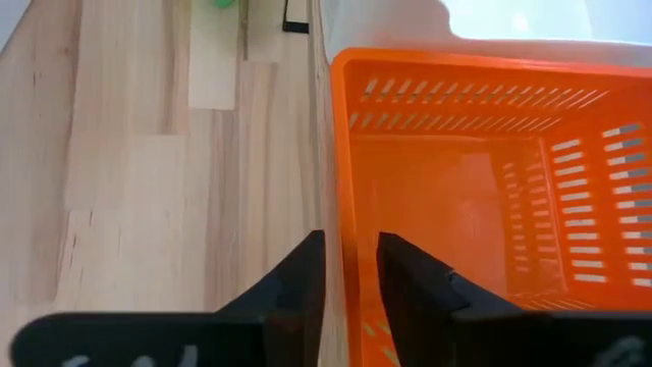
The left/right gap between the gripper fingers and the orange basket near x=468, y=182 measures 75 mm to the right.
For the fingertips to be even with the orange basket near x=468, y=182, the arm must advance 88 mm.
